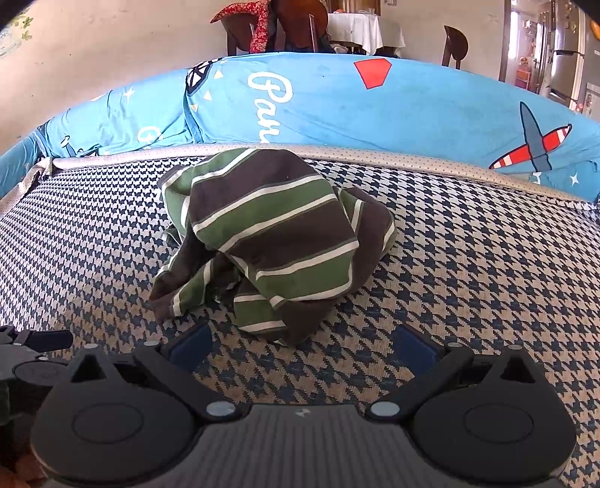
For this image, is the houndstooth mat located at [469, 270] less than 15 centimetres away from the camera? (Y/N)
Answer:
N
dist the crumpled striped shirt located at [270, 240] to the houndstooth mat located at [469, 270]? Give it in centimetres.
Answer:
20.3 centimetres
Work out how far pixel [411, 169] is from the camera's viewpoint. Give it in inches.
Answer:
15.4 inches
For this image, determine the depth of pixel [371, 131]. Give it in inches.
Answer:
15.9 inches
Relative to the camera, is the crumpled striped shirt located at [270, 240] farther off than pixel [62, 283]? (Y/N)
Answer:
N
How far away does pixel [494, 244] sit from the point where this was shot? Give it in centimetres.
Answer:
27.1 centimetres
